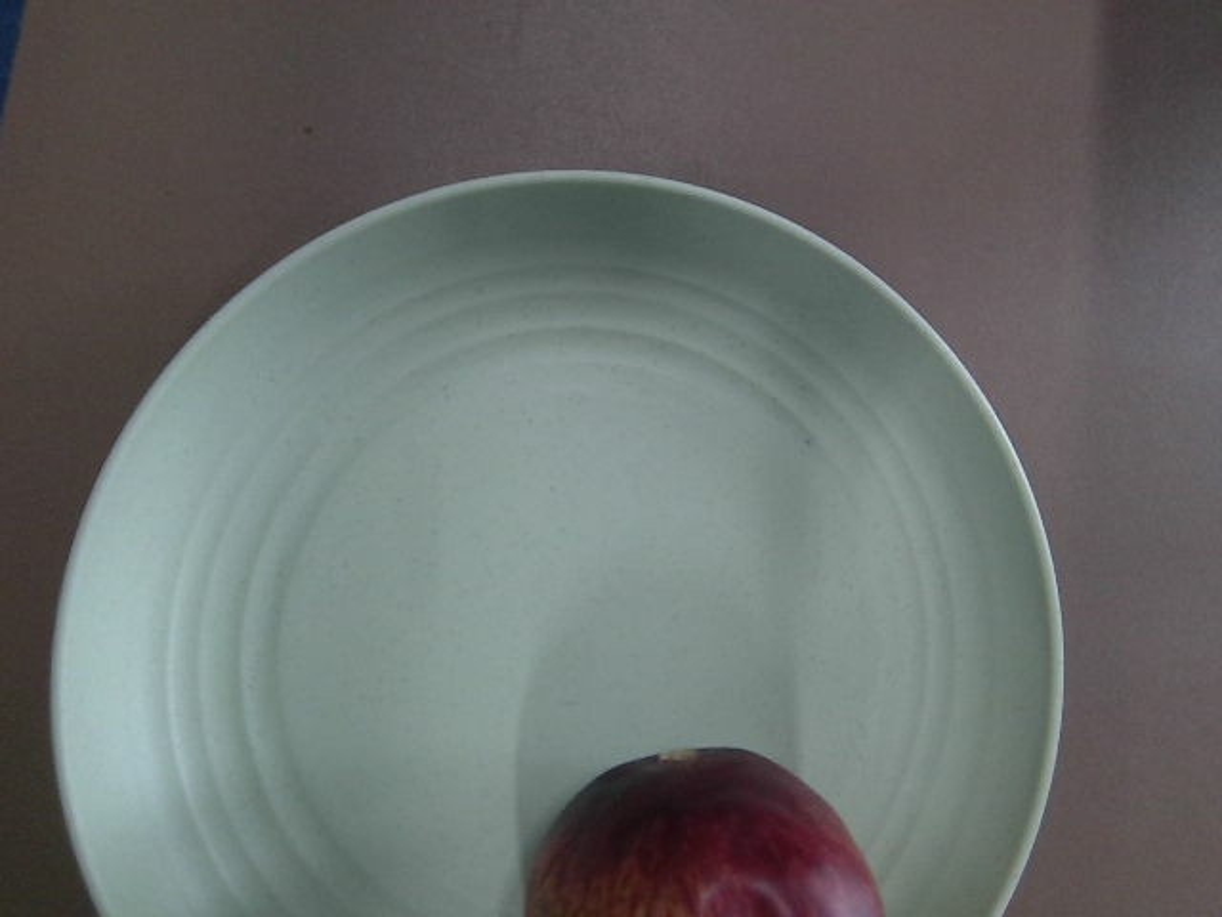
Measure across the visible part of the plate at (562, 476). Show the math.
Real size ≈ 21.8 cm
Edge pixels: (75, 544), (1045, 544)
Size in pixels = 1045 - 75 = 970 px
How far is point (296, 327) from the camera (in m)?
0.199
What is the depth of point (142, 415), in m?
0.186
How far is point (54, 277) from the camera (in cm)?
21.3
